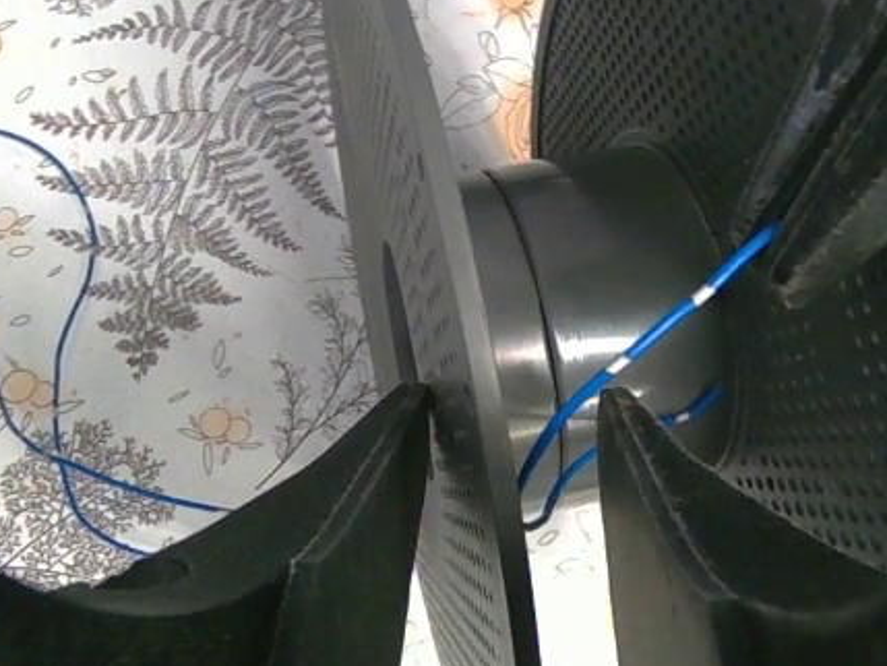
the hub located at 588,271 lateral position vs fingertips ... 0.014 m to the right
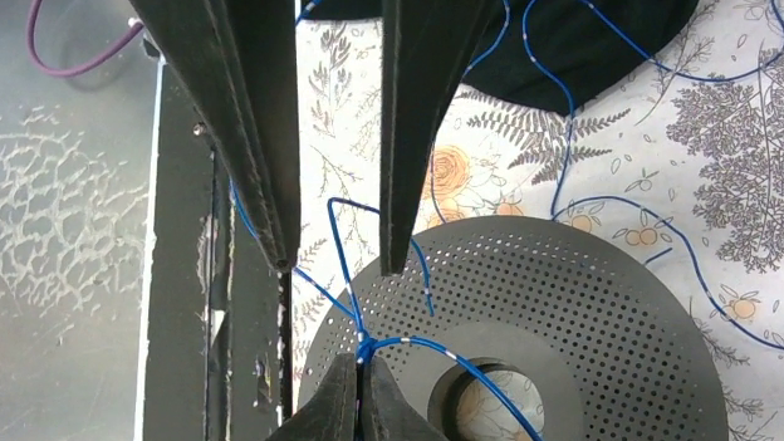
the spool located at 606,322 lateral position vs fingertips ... 0.112 m to the right
